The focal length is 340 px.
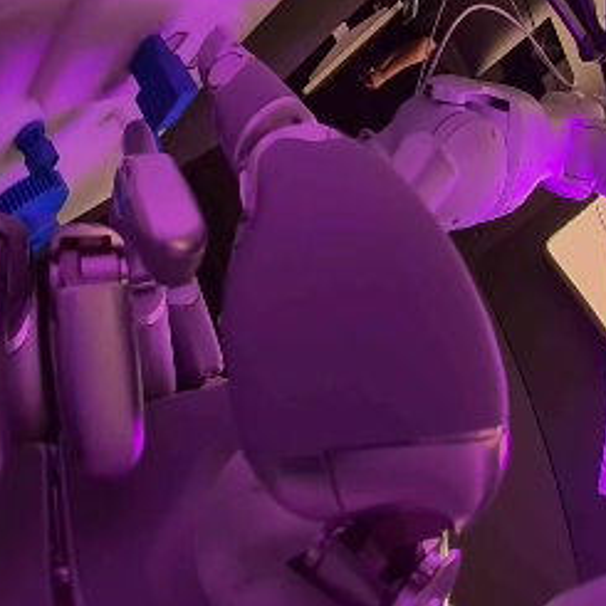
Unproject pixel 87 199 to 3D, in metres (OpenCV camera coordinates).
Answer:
(-0.178, -0.062, 0.231)

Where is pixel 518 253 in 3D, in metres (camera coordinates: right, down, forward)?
(1.602, -0.197, 2.258)

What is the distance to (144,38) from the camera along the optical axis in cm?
9.5

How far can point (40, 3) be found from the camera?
5.1cm

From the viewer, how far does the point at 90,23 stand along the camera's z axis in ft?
0.214

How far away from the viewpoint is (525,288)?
2080 mm

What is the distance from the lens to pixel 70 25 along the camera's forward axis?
0.064m

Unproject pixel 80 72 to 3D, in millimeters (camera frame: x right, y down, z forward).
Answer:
(-73, -58, 81)

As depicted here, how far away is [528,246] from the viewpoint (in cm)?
223.6

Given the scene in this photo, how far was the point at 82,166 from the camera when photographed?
0.548 feet

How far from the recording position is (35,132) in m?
0.092

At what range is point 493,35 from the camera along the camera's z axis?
3.348 feet
